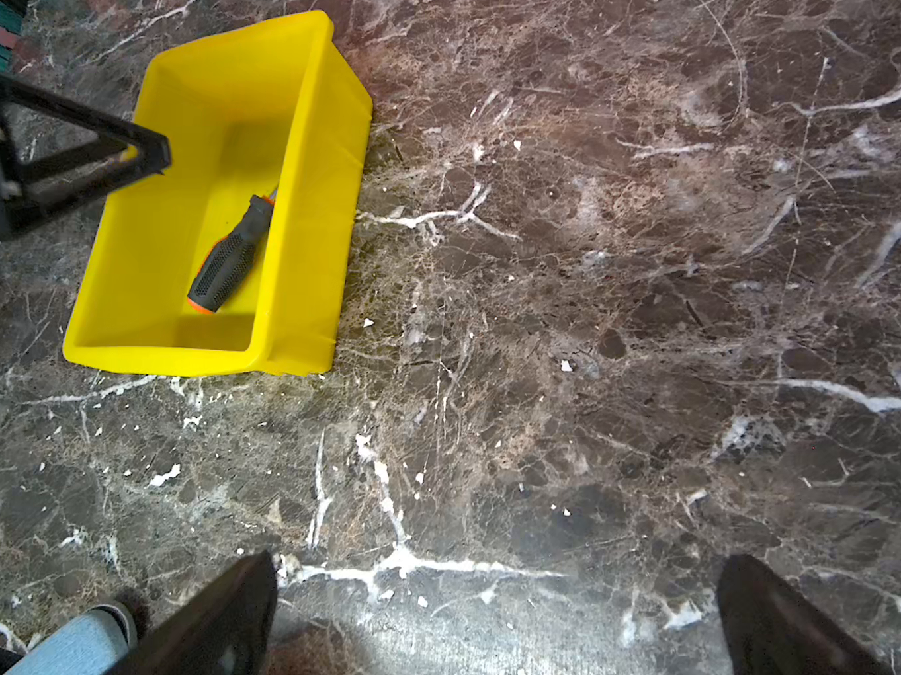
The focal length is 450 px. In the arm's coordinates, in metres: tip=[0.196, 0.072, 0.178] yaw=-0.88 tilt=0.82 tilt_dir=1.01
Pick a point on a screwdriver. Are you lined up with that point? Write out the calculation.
Screwdriver: pixel (227, 266)
Where the gripper would land, going straight down: (586, 510)
Error right in the picture ≈ -0.248 m
Error up in the picture ≈ 0.157 m
Picture right, in the arm's axes = (cos(yaw), sin(yaw)) = (cos(-0.88), sin(-0.88)) = (0.637, -0.771)
Picture up, in the arm's axes = (-sin(yaw), cos(yaw)) = (0.771, 0.637)
Move = error right · picture right + error up · picture up = -0.248 · (0.637, -0.771) + 0.157 · (0.771, 0.637) = (-0.037, 0.291) m
New position = tip + move = (0.196, 0.072) + (-0.037, 0.291) = (0.159, 0.363) m
Distance to move = √((-0.037)² + 0.291²) = 0.293 m
Lined up (within 0.02 m)? 0.293 ≥ 0.02, so no
